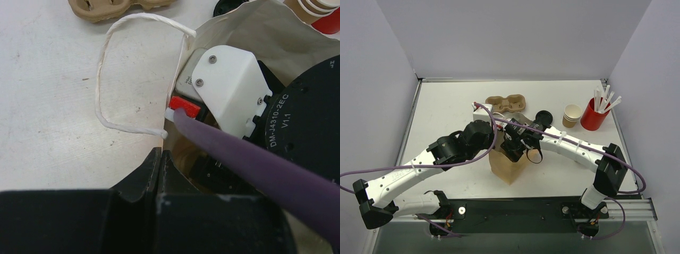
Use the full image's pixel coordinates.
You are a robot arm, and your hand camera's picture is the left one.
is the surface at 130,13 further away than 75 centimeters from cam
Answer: No.
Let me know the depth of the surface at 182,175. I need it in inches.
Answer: 3.7
